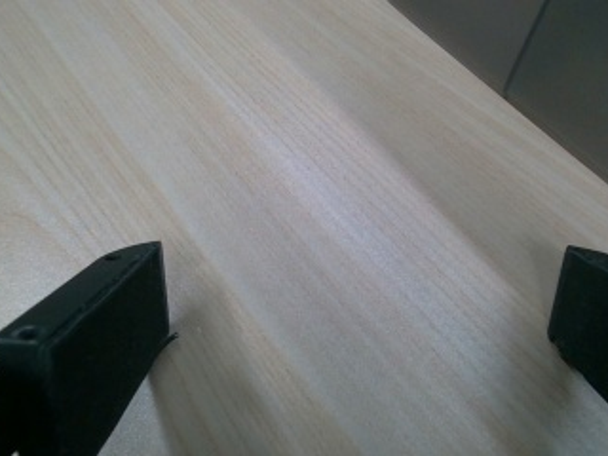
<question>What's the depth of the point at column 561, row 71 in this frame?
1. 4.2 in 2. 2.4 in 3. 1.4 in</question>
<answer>1</answer>
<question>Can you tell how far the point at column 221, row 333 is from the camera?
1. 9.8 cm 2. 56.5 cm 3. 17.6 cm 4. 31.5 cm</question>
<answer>1</answer>
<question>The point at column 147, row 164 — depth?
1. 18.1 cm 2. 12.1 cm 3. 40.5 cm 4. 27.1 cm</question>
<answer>2</answer>
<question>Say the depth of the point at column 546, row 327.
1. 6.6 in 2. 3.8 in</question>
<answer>2</answer>
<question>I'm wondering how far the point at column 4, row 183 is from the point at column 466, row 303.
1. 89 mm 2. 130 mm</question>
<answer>2</answer>
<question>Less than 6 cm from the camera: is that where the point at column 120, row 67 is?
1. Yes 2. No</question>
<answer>2</answer>
